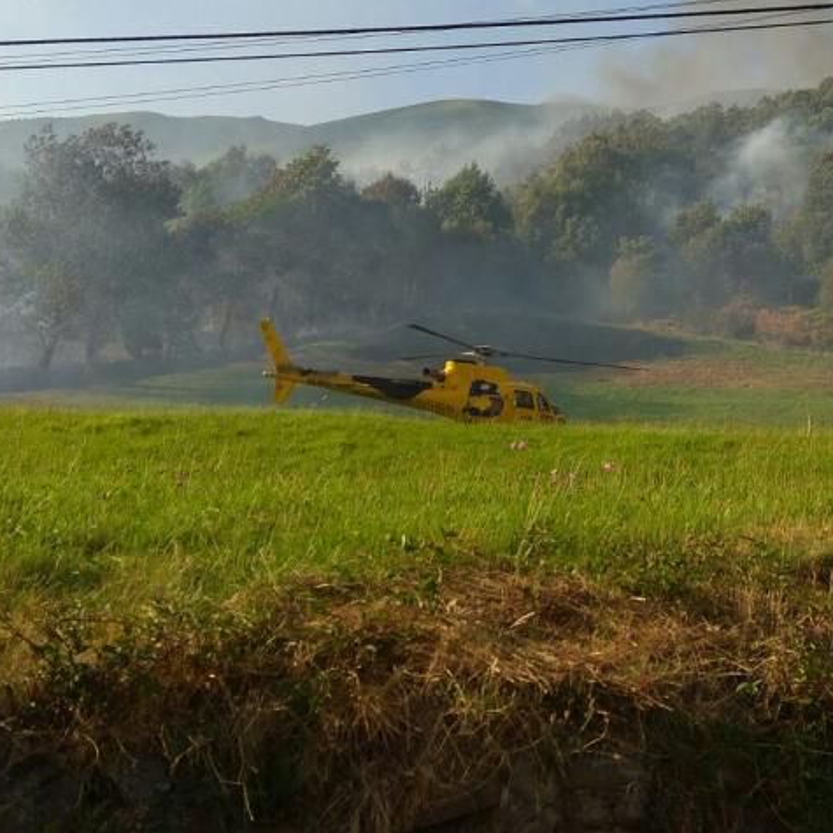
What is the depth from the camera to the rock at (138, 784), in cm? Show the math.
Opposite edges: (108, 777), (169, 777)
Actual span across the line of sight ≈ 29.1 cm
Apparent span = 169 − 108 = 61 px
Focal length ≈ 1360 px
Distance = focal length × actual span ÷ apparent span = 1360 × 29.1 ÷ 61 = 648.8 cm
